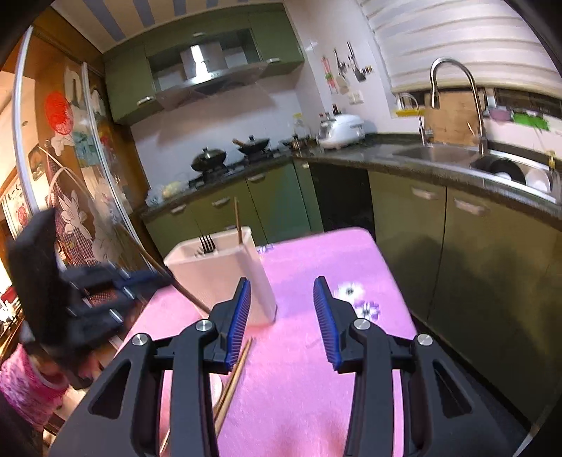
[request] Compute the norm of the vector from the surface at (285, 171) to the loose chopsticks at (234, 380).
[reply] Roughly 158.1 centimetres
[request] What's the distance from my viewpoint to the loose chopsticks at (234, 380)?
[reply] Roughly 25.6 centimetres
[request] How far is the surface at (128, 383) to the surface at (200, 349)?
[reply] Roughly 3.0 centimetres
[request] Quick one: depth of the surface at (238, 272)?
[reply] Roughly 29.2 centimetres
